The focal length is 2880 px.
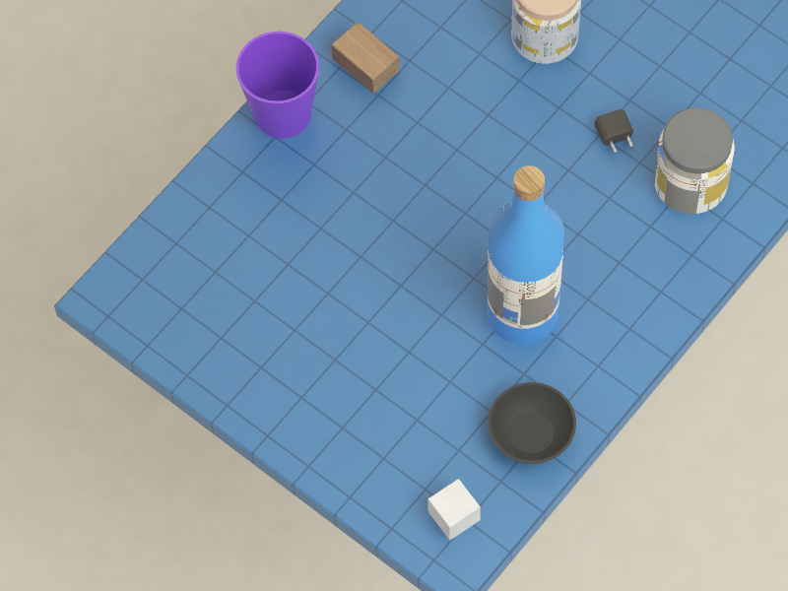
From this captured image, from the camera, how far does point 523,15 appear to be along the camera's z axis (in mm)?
3114

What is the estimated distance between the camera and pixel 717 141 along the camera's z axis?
3.023m

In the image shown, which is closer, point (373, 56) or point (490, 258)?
point (490, 258)

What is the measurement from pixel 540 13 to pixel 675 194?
0.244m

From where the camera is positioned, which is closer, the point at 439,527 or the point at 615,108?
the point at 439,527

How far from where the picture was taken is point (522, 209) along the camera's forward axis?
2.813 metres

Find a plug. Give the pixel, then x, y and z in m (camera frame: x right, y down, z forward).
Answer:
[614,128], at (0.239, -0.181, 3.125)

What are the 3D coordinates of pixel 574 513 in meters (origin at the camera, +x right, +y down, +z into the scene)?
(0.236, 0.285, 3.756)

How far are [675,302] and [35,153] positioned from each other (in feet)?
4.115

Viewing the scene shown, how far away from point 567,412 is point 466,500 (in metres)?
0.149

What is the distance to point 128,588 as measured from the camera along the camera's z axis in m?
3.723

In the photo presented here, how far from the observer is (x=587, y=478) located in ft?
12.393

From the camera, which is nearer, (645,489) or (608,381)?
(608,381)

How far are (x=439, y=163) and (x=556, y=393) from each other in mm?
313

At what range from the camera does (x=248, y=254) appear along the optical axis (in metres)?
3.093

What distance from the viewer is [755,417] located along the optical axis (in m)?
3.810

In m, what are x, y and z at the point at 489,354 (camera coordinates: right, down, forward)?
(0.100, 0.062, 3.037)

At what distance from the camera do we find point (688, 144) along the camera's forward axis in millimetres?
3022
